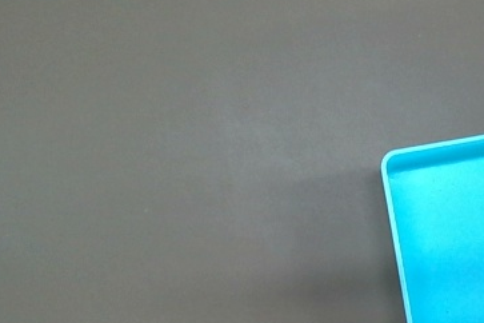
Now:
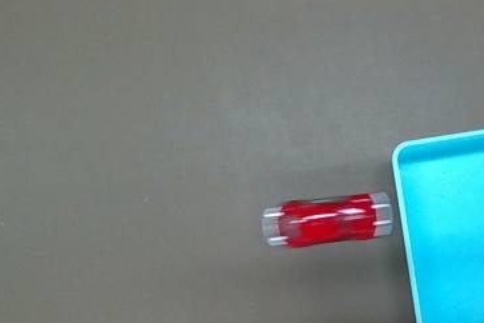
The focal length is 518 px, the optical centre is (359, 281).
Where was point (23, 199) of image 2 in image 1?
[26, 212]
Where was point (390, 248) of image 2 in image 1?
[381, 254]
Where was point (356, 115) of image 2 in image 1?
[347, 126]
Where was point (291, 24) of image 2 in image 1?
[283, 41]
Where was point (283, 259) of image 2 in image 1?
[278, 266]
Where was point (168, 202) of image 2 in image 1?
[167, 212]
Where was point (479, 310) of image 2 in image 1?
[470, 313]
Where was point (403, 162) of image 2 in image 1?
[392, 170]
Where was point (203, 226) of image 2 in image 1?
[201, 235]
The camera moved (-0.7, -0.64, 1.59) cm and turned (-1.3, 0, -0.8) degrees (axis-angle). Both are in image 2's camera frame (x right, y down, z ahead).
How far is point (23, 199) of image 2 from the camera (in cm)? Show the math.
Match in image 1: (26, 212)
Lens distortion: small
Corrected for the turn = (26, 212) rotated by (1.3, 0, 0.8) degrees = (26, 195)
Parallax in y = 195 - 199 = -4 px, too small to triangulate
Estimated depth ~ 52.5 cm
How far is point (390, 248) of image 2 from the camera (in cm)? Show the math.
Match in image 1: (381, 254)
Lens distortion: small
Corrected for the turn = (381, 254) rotated by (1.3, 0, 0.8) degrees = (381, 243)
Parallax in x = 381 - 390 = -9 px, too small to triangulate
Estimated depth ~ 54.0 cm
